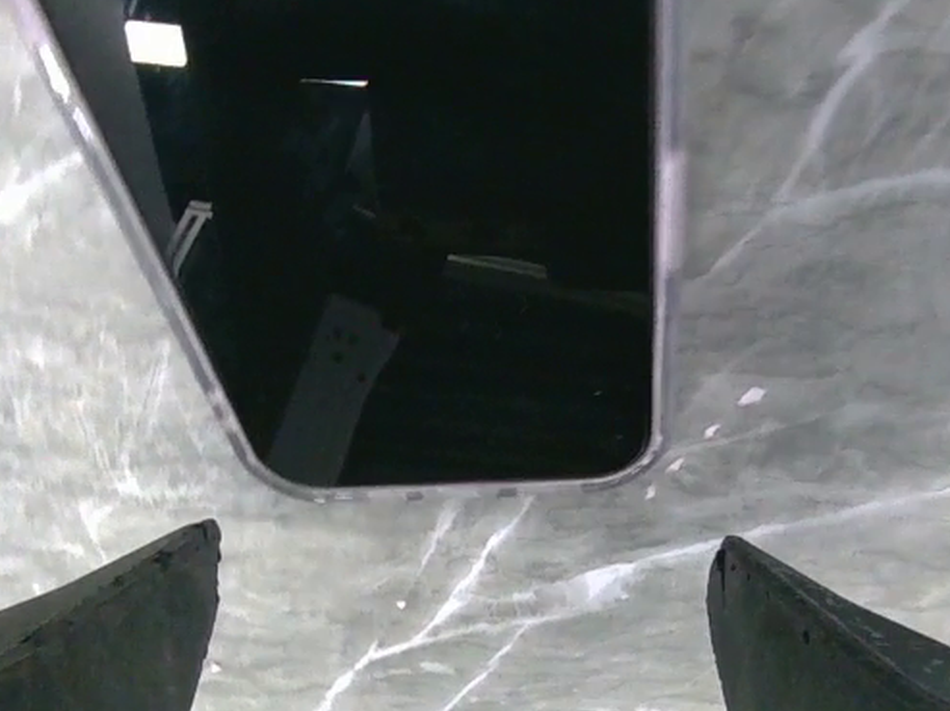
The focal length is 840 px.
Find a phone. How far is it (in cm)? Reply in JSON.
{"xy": [382, 151], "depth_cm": 11.4}
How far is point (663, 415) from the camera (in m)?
0.148
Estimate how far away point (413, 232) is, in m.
0.122
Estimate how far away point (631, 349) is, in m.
0.135
